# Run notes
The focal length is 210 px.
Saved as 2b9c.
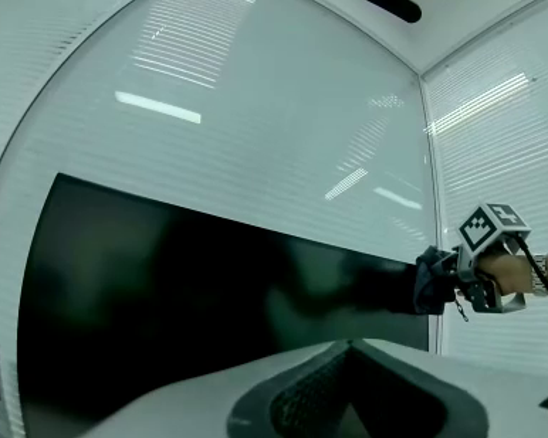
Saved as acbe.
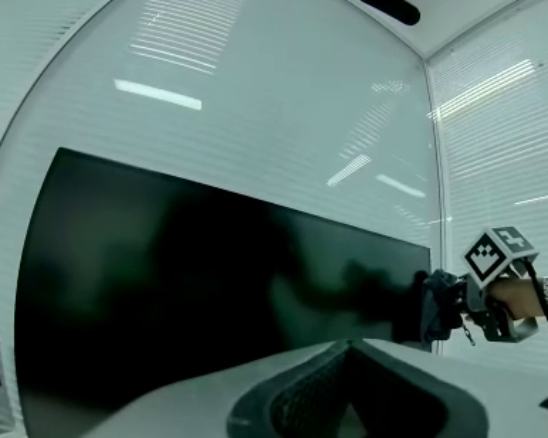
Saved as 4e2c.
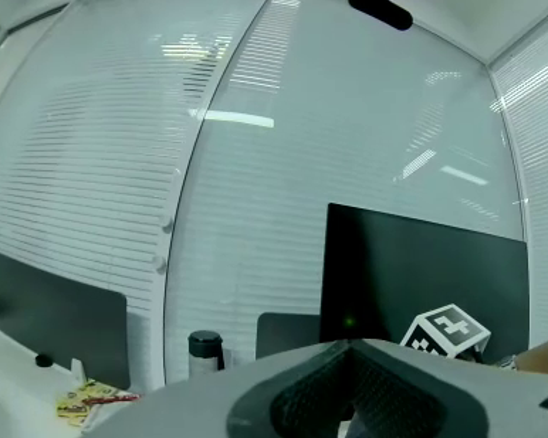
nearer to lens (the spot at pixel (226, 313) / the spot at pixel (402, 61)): The spot at pixel (226, 313)
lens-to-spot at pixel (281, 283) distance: 19.7 inches
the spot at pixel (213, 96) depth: 23.9 inches
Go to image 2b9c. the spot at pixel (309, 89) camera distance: 24.8 inches
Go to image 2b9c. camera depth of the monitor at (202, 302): 9.1 inches
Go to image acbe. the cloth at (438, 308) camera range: 11.6 inches
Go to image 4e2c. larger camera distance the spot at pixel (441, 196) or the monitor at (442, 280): The spot at pixel (441, 196)
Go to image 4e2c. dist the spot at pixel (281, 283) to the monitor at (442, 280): 14.0 inches
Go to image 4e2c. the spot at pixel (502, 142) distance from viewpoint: 23.9 inches
